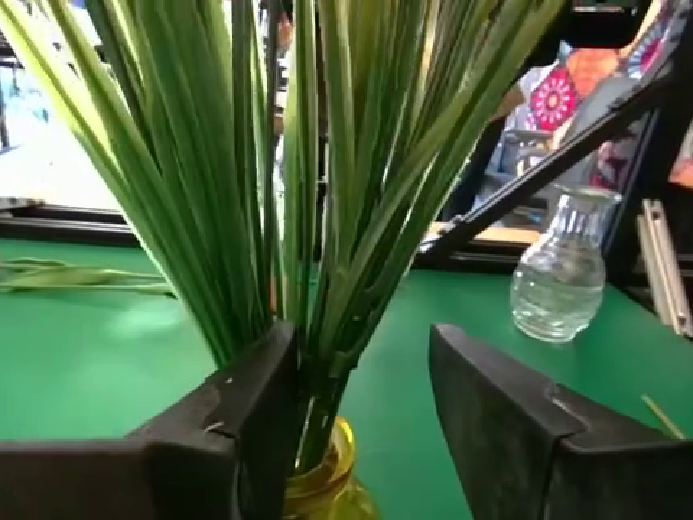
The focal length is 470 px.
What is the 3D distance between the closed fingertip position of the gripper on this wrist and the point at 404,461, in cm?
19.5

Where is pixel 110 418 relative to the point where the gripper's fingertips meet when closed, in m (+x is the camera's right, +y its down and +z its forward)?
(-0.145, 0.075, 0.160)

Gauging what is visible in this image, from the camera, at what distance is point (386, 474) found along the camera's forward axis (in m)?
0.264

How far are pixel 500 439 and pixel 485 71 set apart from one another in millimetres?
63

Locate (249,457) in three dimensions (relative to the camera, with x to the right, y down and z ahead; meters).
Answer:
(-0.013, 0.027, 0.062)

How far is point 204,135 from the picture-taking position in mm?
90

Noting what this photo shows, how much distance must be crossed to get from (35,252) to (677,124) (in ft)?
2.221

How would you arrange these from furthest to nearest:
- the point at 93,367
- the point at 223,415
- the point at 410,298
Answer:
the point at 410,298 > the point at 93,367 > the point at 223,415

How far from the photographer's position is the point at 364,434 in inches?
11.45

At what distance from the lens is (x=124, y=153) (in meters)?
0.087

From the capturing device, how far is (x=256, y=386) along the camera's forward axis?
7.2 cm

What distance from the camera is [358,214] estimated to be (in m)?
0.096

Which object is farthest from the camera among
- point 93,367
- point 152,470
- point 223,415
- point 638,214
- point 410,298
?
point 638,214

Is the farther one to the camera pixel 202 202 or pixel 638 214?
pixel 638 214

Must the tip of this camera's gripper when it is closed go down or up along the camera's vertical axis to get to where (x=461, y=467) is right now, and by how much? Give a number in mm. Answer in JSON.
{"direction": "down", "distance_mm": 19}

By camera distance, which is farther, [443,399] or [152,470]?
[443,399]

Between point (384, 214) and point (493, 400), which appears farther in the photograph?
point (384, 214)

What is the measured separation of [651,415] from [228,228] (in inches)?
14.61

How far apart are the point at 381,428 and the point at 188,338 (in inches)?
6.40

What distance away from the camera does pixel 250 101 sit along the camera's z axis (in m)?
0.093

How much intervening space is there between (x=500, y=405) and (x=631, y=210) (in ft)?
1.856

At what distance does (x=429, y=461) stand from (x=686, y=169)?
2642mm

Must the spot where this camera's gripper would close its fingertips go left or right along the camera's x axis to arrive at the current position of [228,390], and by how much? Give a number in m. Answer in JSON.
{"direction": "left", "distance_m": 0.022}

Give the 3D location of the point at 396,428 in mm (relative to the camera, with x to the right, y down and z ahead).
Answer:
(31, 108, 300)

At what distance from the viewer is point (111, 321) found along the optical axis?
36.1 centimetres

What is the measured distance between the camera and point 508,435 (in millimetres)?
70

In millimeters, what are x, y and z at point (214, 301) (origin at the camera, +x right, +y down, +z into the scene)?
(-29, 9, 101)
